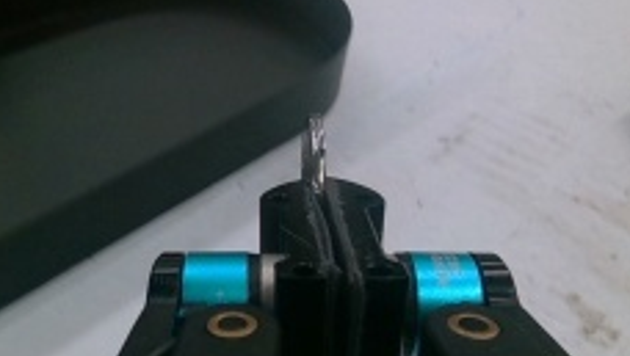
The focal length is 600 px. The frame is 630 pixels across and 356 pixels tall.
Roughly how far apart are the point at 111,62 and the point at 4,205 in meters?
0.105

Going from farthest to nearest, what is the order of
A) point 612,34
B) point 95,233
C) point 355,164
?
point 612,34 > point 355,164 > point 95,233

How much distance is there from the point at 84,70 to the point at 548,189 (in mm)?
216

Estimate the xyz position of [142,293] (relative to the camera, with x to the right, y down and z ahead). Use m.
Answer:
(-0.057, 0.038, 0.191)

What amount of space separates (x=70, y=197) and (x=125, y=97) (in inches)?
4.02

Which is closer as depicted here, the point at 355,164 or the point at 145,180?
the point at 145,180

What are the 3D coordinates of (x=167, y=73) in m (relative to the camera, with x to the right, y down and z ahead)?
(-0.072, -0.051, 0.290)

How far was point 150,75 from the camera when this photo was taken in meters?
0.286

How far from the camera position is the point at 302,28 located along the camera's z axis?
0.326 meters

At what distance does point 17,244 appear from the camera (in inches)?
6.69

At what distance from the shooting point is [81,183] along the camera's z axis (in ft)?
0.738

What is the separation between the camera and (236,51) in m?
0.313

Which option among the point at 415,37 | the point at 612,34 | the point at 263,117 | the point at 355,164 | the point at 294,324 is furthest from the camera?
the point at 612,34

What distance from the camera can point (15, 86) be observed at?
0.265 m

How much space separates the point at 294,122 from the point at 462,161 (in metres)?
0.076

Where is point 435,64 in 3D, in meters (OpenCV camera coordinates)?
(0.063, -0.059, 0.330)

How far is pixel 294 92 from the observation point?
0.802 feet

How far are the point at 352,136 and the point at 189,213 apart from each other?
0.283ft

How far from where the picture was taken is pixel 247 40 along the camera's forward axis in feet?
1.056

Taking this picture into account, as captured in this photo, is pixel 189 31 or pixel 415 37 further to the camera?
pixel 415 37

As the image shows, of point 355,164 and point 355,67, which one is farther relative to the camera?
point 355,67

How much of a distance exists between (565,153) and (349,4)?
160 millimetres

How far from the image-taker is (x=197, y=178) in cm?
22.2
